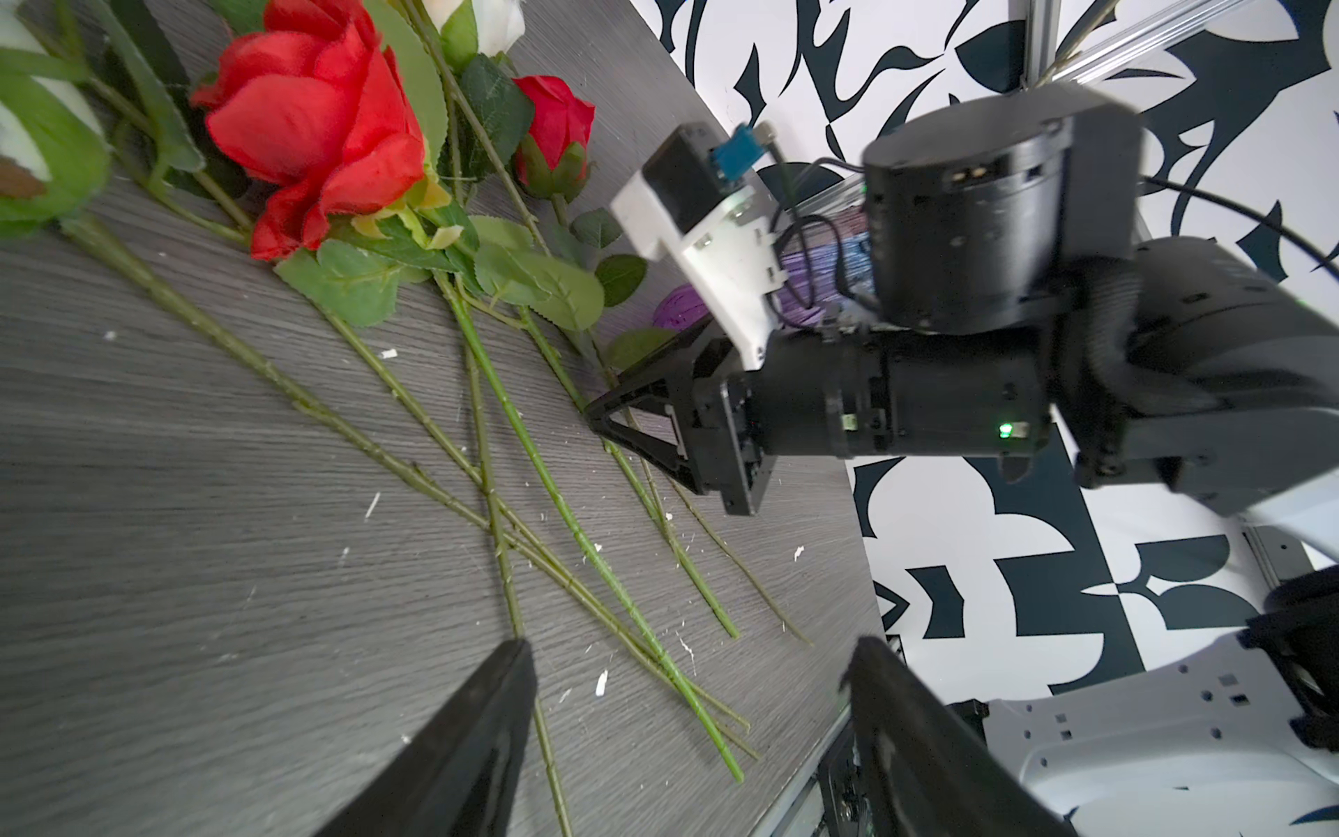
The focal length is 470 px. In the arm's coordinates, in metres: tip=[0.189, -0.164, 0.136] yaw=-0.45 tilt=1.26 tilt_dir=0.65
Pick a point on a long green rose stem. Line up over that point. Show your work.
Long green rose stem: pixel (448, 291)
Going straight down, the gripper lands at: (361, 688)
Error right in the picture ≈ -0.016 m, after correcting for the viewing angle (in raw pixels, the point is right of the landing spot)
Error up in the picture ≈ 0.150 m
Picture right, in the arm's axes = (cos(yaw), sin(yaw)) = (cos(-0.45), sin(-0.45)) = (0.900, -0.435)
Picture up, in the arm's axes = (-sin(yaw), cos(yaw)) = (0.435, 0.900)
Move = error right · picture right + error up · picture up = -0.016 · (0.900, -0.435) + 0.150 · (0.435, 0.900) = (0.051, 0.142) m
New position = tip + move = (0.189, -0.164) + (0.051, 0.142) = (0.240, -0.022) m
Length of the move = √(0.051² + 0.142²) = 0.151 m
Already lined up (within 0.02 m)? 0.151 ≥ 0.02, so no
